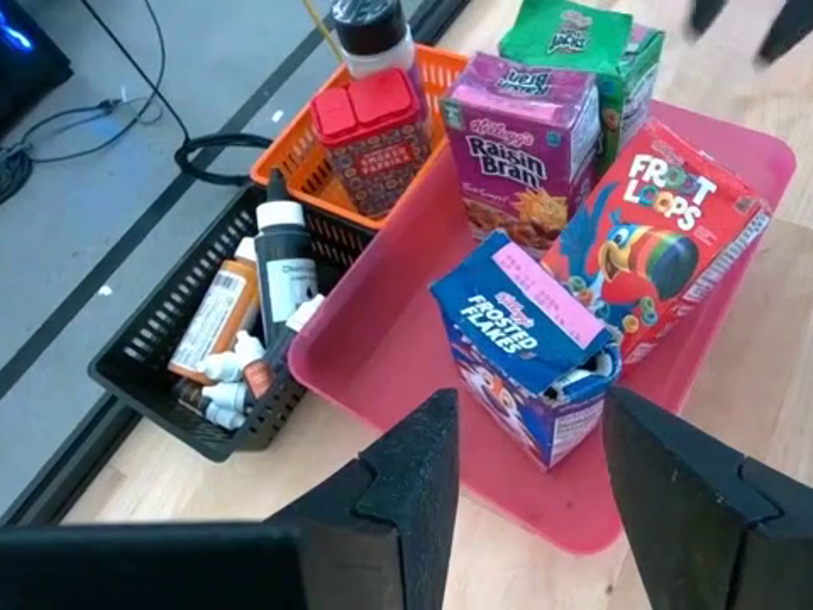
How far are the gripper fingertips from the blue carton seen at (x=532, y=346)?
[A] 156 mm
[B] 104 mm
[B] 104 mm
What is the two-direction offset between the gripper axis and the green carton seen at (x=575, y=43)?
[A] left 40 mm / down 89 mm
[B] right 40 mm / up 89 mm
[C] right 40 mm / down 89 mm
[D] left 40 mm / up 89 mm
[B] right 40 mm / up 89 mm
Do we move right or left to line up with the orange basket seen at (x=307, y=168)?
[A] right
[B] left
[B] left
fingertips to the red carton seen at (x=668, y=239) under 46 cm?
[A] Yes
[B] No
[A] Yes
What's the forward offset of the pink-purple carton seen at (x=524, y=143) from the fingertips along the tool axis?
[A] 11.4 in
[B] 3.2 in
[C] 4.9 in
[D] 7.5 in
[D] 7.5 in
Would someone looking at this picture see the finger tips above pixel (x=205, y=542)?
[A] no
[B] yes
[B] yes
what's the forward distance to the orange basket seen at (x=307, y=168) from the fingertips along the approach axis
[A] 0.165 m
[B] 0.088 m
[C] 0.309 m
[C] 0.309 m
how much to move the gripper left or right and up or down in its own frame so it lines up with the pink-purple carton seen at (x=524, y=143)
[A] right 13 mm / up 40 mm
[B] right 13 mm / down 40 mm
[A] right 13 mm / up 40 mm
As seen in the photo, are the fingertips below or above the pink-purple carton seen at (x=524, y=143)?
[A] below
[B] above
[A] below
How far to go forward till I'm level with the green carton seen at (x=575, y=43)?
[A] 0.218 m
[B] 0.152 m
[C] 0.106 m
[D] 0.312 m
[A] 0.218 m
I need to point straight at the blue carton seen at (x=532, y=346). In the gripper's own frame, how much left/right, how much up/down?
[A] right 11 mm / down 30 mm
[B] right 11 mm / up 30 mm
[A] right 11 mm / down 30 mm
